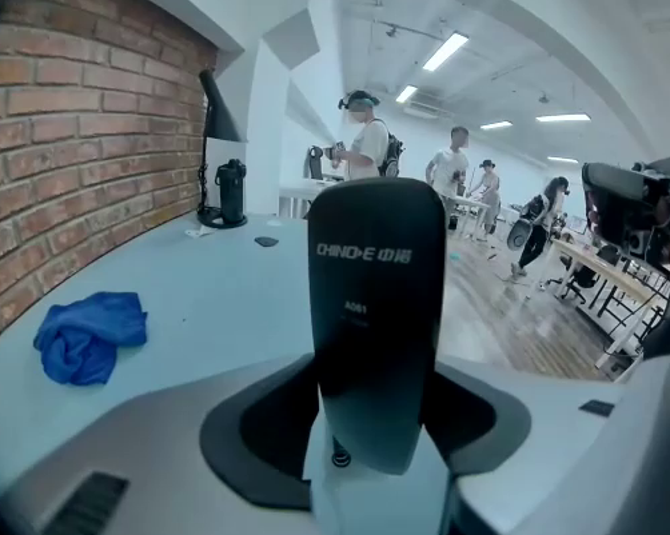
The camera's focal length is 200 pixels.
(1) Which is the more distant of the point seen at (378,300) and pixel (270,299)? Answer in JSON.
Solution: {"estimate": "pixel (270,299)"}
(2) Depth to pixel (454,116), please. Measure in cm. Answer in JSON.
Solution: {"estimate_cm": 371.7}
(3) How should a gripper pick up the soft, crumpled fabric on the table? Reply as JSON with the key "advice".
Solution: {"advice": "Pinch a raised fold near the middle, close gently, and lift slowly straight up."}
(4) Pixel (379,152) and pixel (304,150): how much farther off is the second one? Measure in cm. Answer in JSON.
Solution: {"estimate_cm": 92.1}
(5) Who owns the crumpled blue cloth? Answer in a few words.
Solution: Can't tell from the photo.
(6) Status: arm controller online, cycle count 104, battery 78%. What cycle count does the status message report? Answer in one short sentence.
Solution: The reported cycle count is 104.
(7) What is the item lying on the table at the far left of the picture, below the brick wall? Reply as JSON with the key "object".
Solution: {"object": "crumpled blue cloth"}
